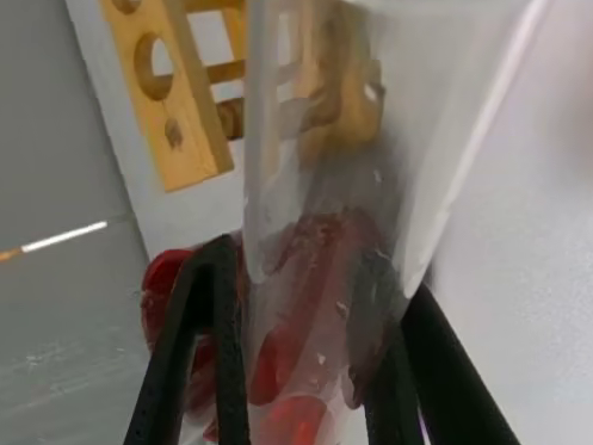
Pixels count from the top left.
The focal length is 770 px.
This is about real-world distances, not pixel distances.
Straight-line distance, the point at column 203, row 94 to the point at column 523, row 86: 106mm.
Of the point at column 549, row 155 and the point at column 17, row 91, the one sitting further away is the point at column 17, row 91.
The photo places the point at column 172, row 172 at a depth of 270mm.
The photo places the point at column 203, row 94 at a depth of 254mm.
For the point at column 523, row 86 versus the point at column 118, row 379, the deeper object is the point at column 118, row 379.
A straight line from the point at column 549, row 155 to the point at column 17, row 91 would be 306mm long.
